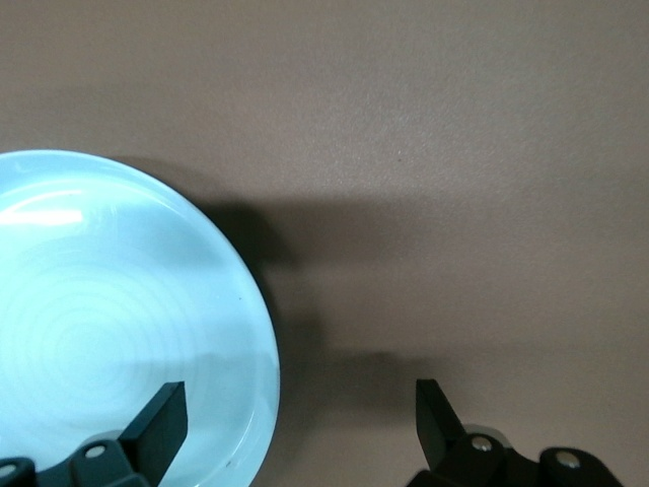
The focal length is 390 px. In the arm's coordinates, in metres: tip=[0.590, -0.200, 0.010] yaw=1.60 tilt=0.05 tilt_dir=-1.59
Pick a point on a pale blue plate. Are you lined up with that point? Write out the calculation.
Pale blue plate: at (102, 325)
Going straight down, the gripper lands at: (305, 367)
Gap right in the picture ≈ -0.094 m
Gap up in the picture ≈ 0.022 m
Picture right, in the arm's axes = (cos(yaw), sin(yaw)) = (cos(1.60), sin(1.60)) = (-0.029, 1.000)
Picture up, in the arm's axes = (-sin(yaw), cos(yaw)) = (-1.000, -0.029)
Move = gap right * picture right + gap up * picture up = -0.094 * (-0.029, 1.000) + 0.022 * (-1.000, -0.029) = (-0.019, -0.095) m
Goal = tip + move = (0.590, -0.200) + (-0.019, -0.095) = (0.571, -0.295) m
Length of the move = sqrt((-0.019)^2 + (-0.095)^2) = 0.097 m
Lined up (within 0.02 m)? 0.097 >= 0.02, so no
